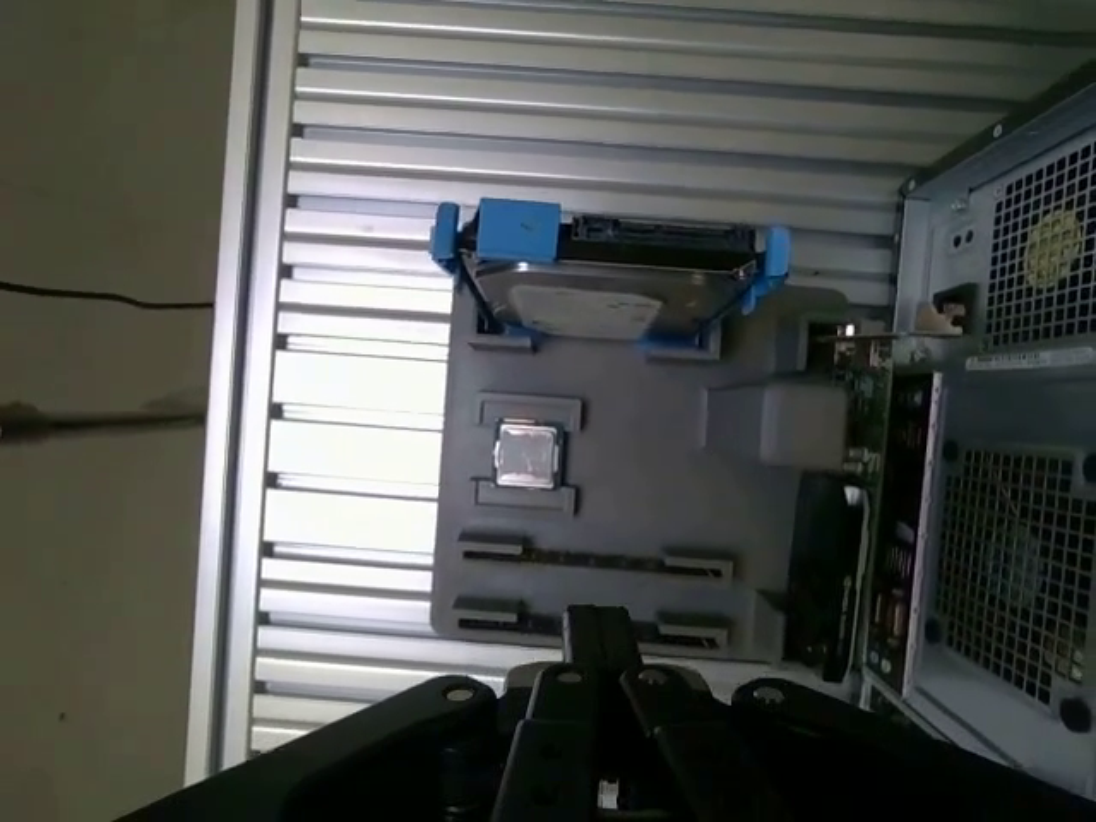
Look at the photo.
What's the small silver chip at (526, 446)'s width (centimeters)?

3.5 centimeters

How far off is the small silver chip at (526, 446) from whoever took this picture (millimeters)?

360 millimeters

